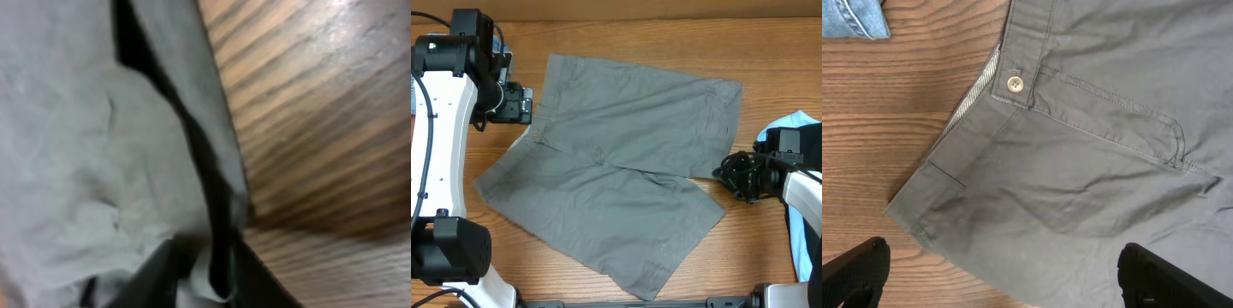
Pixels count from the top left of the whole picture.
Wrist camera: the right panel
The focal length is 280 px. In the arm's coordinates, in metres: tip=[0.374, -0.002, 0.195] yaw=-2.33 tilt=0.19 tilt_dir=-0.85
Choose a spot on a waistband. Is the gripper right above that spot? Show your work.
Waistband: pixel (955, 163)
Spot straight below the gripper: (1002, 135)
Gap right in the picture ~ -0.050 m
Gap up in the picture ~ -0.031 m
Picture right, in the arm's axes = (cos(yaw), sin(yaw)) = (cos(-2.33), sin(-2.33)) = (-0.688, -0.725)
Picture up, in the arm's axes = (-sin(yaw), cos(yaw)) = (0.725, -0.688)
Move = gap right * picture right + gap up * picture up = -0.050 * (-0.688, -0.725) + (-0.031) * (0.725, -0.688) = (0.012, 0.058) m
New position = tip + move = (0.374, -0.002) + (0.012, 0.058) = (0.386, 0.056) m
Distance to move = sqrt(0.012**2 + 0.058**2) = 0.059 m
Lined up (within 0.02 m)? 0.059 >= 0.02, so no
